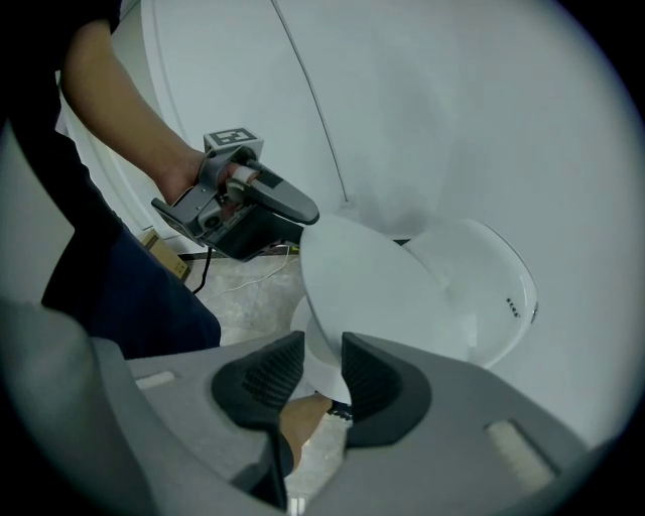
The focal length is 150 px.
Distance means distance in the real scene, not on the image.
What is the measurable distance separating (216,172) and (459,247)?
52.9cm

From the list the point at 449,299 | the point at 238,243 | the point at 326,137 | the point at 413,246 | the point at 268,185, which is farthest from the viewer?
the point at 326,137

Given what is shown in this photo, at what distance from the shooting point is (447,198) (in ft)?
2.342

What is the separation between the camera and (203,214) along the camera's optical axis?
0.123 meters

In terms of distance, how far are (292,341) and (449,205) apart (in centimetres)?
103.8

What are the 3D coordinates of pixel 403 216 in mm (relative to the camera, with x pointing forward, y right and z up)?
(920, 531, 276)

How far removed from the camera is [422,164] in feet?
2.190

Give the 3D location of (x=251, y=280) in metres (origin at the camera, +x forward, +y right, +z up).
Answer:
(1.096, -0.550, -0.174)

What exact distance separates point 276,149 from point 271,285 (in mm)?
855

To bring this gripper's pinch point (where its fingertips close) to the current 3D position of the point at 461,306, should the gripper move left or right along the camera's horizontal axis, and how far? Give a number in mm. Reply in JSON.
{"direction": "right", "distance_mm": 379}

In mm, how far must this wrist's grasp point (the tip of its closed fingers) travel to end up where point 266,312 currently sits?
931

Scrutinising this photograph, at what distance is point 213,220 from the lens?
135 millimetres

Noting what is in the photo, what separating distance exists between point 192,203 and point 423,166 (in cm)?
98.8

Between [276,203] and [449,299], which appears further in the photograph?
[449,299]

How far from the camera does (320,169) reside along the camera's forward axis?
2.467 feet

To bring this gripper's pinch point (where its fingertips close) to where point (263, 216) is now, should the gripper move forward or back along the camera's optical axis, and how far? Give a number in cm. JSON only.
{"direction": "forward", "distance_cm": 6.2}

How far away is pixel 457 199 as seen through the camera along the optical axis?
64.0cm

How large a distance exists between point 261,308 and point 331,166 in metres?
0.954

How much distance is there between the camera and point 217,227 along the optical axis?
0.154 meters

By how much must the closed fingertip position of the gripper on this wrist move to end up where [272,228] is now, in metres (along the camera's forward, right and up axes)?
(0.069, -0.054, 0.089)

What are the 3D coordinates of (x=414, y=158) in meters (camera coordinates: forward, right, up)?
(0.654, 0.486, 0.528)

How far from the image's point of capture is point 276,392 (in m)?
0.073

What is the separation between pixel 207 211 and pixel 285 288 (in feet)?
3.063

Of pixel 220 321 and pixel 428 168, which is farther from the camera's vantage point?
pixel 220 321

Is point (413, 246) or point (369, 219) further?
point (369, 219)

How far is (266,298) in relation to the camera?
3.213ft

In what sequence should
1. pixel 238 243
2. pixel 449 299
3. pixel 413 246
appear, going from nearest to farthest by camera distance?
pixel 238 243, pixel 449 299, pixel 413 246
